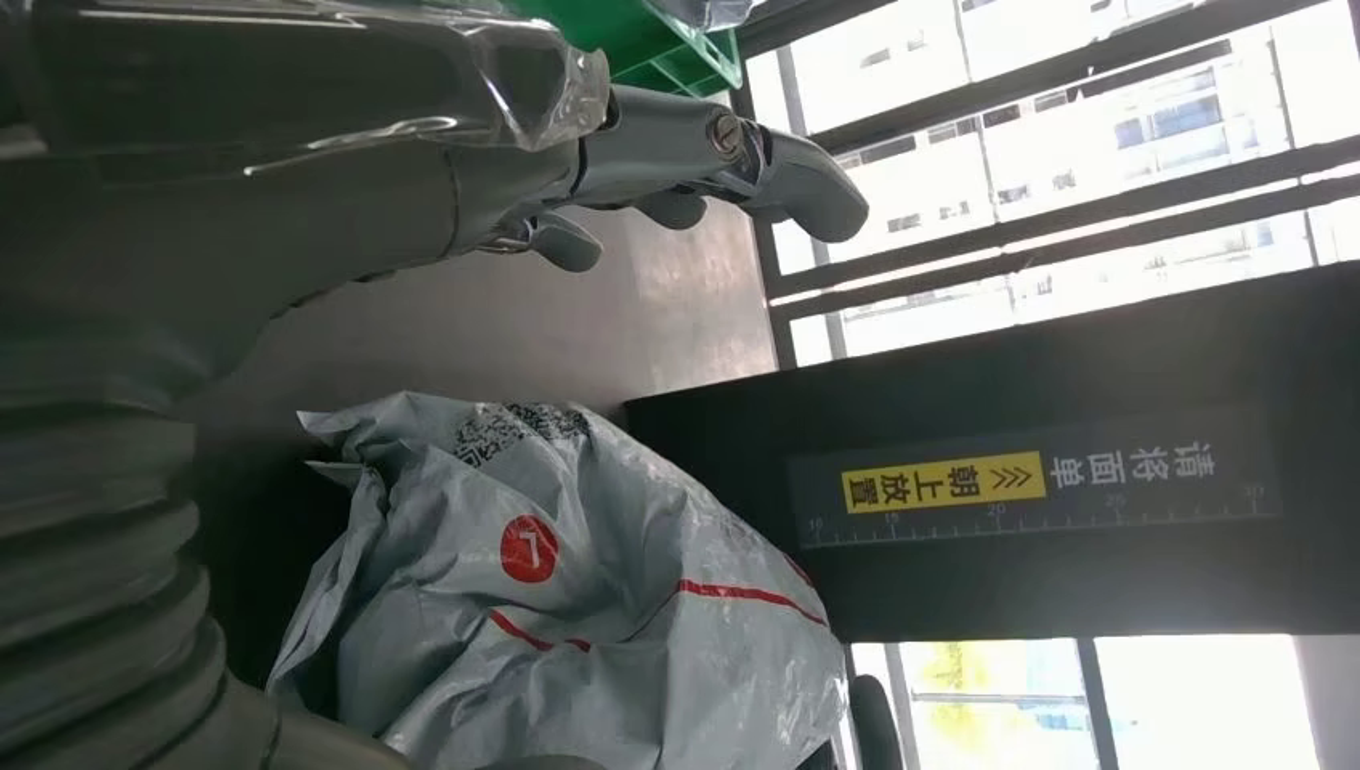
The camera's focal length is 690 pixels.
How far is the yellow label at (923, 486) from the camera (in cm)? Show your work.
Physical size ≈ 9.3 cm
Edges: (844, 495), (1042, 474)
Size in pixels = √((1042 − 844)² + (495 − 474)²) = 199 px
Distance = focal length × physical size / size in pixels = 690 × 9.3 / 199 = 32.2 cm
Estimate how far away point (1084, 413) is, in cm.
31.4
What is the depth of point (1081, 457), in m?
0.31
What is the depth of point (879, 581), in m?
0.35
